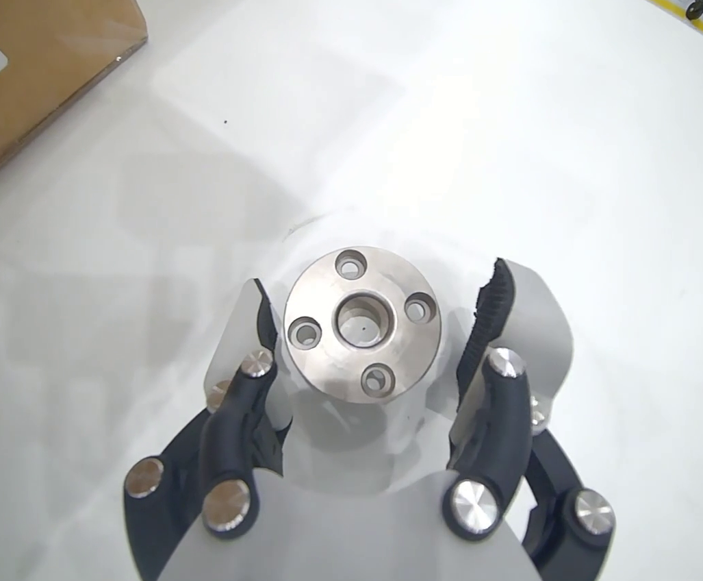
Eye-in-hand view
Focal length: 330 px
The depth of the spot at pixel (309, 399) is fourteen centimetres.
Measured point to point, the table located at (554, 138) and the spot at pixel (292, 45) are sixteen centimetres apart.
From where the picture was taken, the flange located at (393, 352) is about eleven centimetres away.
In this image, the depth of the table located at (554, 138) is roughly eighteen centimetres.
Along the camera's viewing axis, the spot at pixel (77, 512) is thirteen centimetres out.
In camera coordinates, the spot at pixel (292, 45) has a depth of eighteen centimetres.
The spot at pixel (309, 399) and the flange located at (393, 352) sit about five centimetres from each other.
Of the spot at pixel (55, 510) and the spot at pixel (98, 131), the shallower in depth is the spot at pixel (55, 510).
